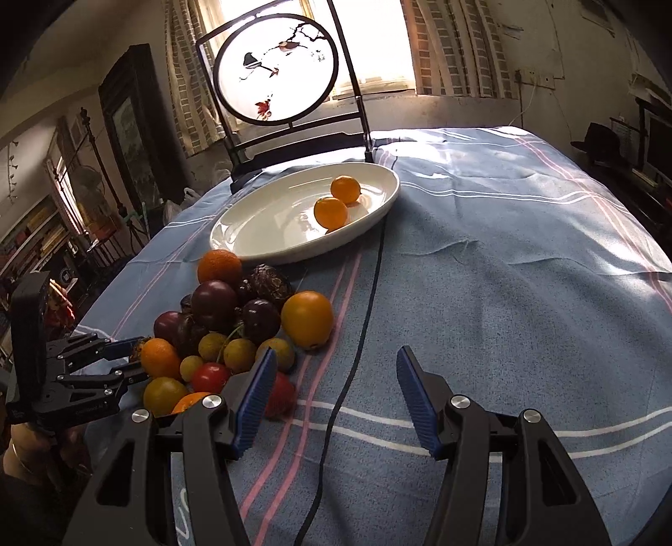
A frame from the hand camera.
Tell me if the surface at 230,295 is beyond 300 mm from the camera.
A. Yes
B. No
B.
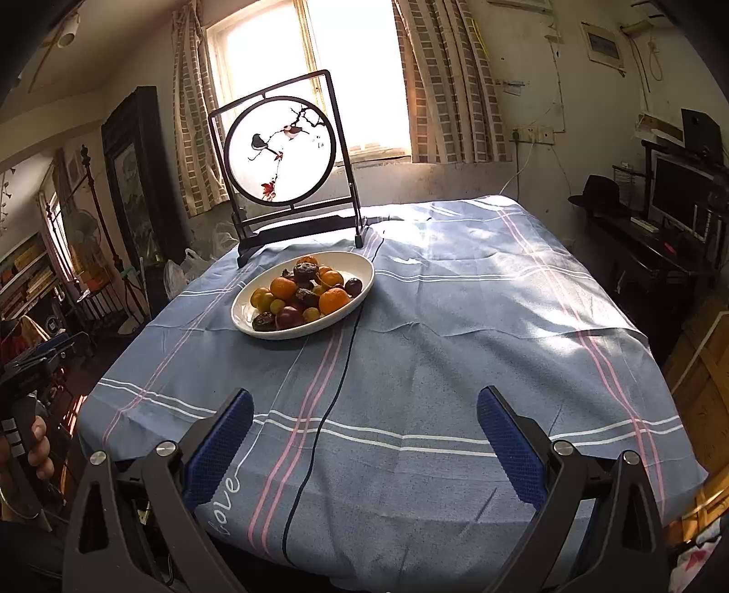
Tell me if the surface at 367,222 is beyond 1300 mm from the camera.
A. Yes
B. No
B.
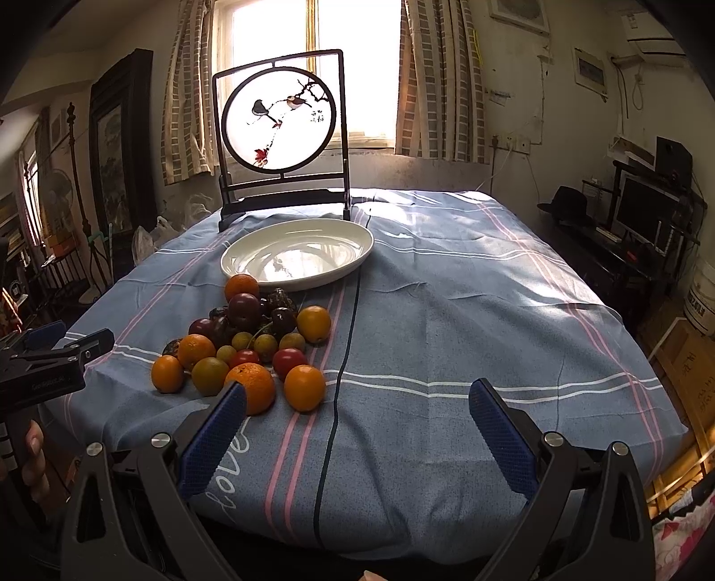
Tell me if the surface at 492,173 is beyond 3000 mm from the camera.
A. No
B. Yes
A.
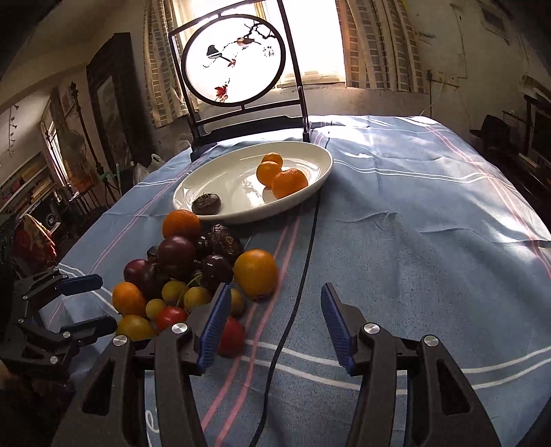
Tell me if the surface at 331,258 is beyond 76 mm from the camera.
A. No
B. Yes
B.
